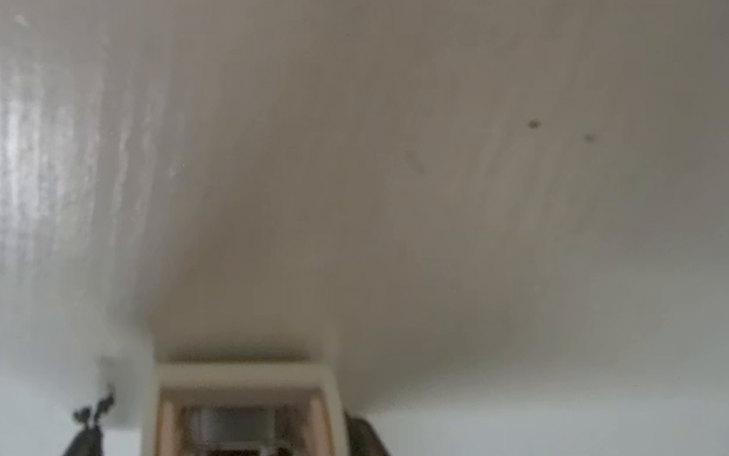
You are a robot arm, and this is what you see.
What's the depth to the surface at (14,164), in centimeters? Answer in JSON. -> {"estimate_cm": 8}
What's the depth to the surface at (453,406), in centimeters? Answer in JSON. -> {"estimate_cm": 13}
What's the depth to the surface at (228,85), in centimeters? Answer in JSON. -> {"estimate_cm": 8}
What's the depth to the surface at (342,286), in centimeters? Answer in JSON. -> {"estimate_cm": 10}
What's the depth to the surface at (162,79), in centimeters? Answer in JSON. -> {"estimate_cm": 8}
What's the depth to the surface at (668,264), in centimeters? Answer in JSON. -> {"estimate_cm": 12}
